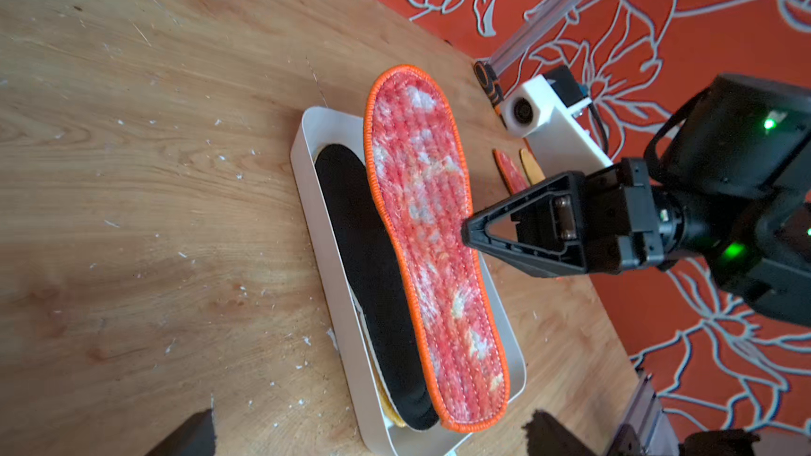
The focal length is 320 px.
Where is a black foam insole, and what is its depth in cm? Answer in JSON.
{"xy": [341, 169], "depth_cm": 28.6}
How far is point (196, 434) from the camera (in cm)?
8.7
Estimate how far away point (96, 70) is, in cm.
21.0
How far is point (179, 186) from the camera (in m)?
0.215
